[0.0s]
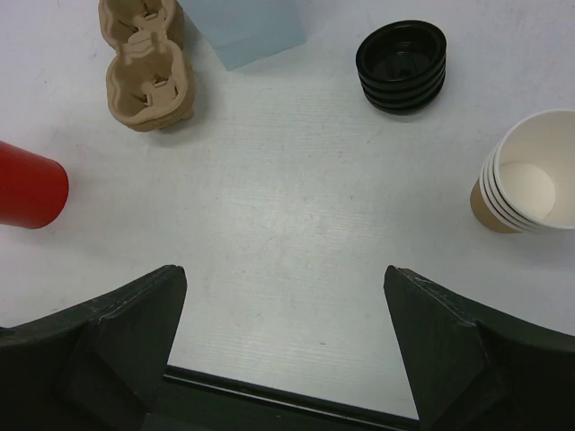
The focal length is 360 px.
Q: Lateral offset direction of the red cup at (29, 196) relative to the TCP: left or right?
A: left
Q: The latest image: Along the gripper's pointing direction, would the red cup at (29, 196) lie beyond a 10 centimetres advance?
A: yep
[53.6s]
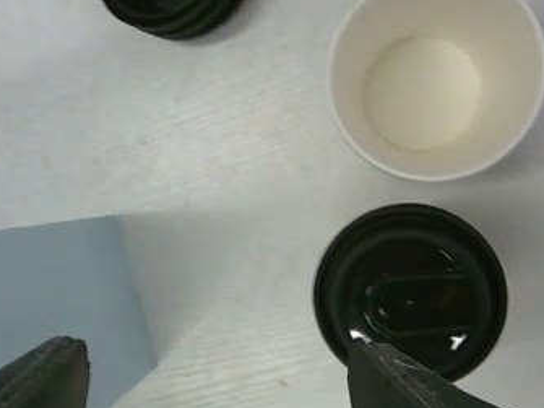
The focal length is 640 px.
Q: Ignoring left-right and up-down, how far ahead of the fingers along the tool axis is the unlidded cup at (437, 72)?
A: 20.4 centimetres
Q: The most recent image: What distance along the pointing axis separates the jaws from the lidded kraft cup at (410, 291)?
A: 8.4 centimetres
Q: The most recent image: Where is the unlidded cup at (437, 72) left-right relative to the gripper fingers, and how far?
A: right by 12.0 centimetres
